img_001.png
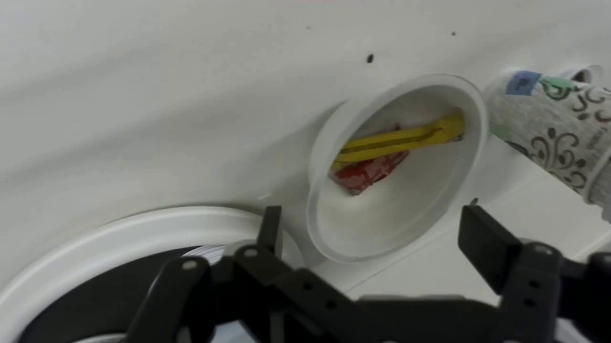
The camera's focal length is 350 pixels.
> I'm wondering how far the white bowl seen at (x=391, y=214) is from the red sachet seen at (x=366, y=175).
The distance of the red sachet seen at (x=366, y=175) from the white bowl seen at (x=391, y=214) is about 2 inches.
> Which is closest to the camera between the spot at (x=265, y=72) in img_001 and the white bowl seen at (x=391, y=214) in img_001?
When the spot at (x=265, y=72) in img_001 and the white bowl seen at (x=391, y=214) in img_001 are compared by distance to the camera, the closer is the spot at (x=265, y=72) in img_001.
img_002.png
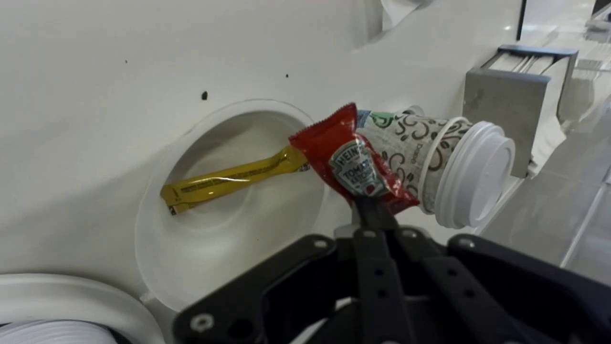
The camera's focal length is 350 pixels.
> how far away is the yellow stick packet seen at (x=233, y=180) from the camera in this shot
The photo places the yellow stick packet seen at (x=233, y=180) at a depth of 9 inches.
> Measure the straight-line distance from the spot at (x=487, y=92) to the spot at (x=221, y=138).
From the spot at (x=487, y=92) to the spot at (x=221, y=138) it is 15 inches.
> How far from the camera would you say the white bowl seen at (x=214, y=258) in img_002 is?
Relative to the camera, the white bowl seen at (x=214, y=258) in img_002 sits at a depth of 10 inches.
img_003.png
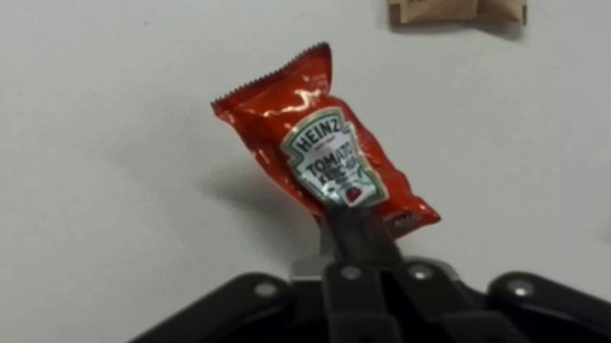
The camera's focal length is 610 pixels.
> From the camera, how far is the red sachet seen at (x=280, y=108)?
In this image, the depth of the red sachet seen at (x=280, y=108) is roughly 7 inches.
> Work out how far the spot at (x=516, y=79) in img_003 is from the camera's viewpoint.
Relative to the camera, the spot at (x=516, y=79) in img_003 sits at a depth of 9 inches.
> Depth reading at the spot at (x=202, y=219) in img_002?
The spot at (x=202, y=219) in img_002 sits 10 inches from the camera.
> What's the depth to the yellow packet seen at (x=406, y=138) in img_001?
From the lens, the yellow packet seen at (x=406, y=138) in img_001 is about 9 inches away.
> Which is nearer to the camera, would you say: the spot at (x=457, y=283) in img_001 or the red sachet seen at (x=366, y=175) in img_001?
Of the spot at (x=457, y=283) in img_001 and the red sachet seen at (x=366, y=175) in img_001, nearest the camera position is the red sachet seen at (x=366, y=175) in img_001.
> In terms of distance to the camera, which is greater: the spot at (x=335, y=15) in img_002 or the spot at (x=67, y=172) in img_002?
For the spot at (x=335, y=15) in img_002 versus the spot at (x=67, y=172) in img_002, the deeper object is the spot at (x=335, y=15) in img_002.
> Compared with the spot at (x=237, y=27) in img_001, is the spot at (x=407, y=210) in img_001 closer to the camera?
No
